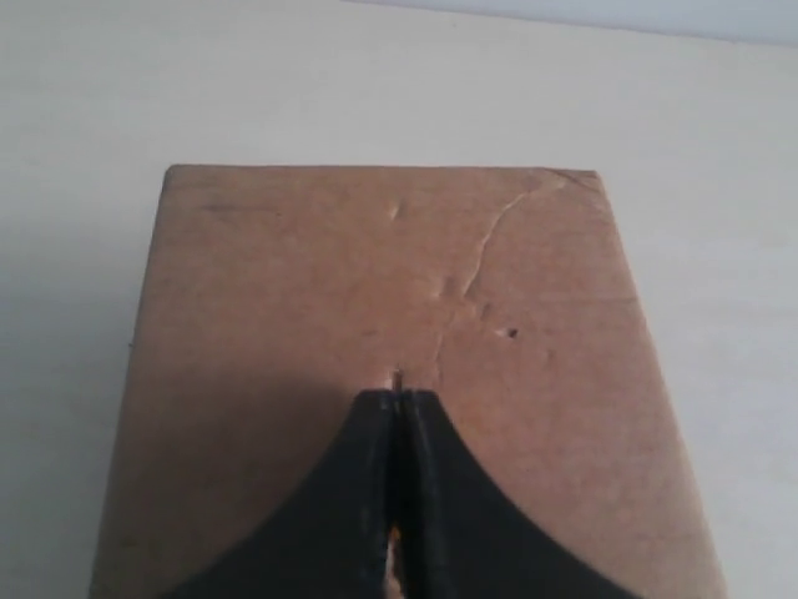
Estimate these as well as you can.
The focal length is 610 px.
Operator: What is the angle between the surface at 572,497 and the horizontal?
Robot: 1°
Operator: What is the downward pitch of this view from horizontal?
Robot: 61°
